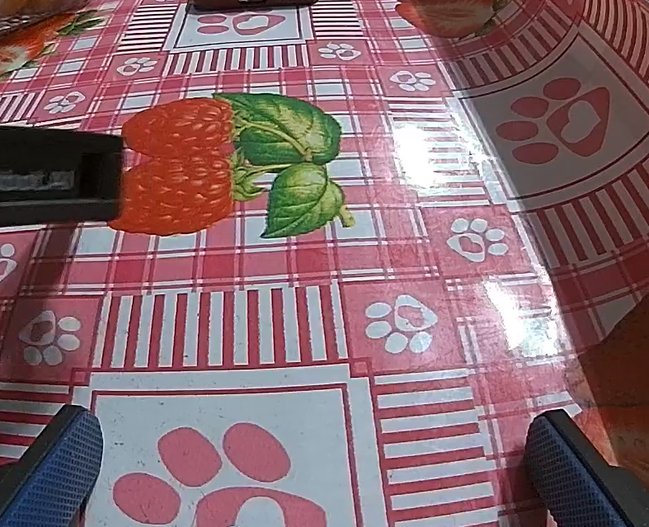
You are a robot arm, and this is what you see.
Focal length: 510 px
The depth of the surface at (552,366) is thirteen centimetres.
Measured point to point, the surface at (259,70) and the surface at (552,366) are seventeen centimetres apart.
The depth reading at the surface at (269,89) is twenty centimetres.
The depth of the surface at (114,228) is fifteen centimetres.
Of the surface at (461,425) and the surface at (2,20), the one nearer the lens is the surface at (461,425).
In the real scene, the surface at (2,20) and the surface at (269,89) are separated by twenty centimetres, point to point.
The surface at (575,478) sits eight centimetres from the camera.
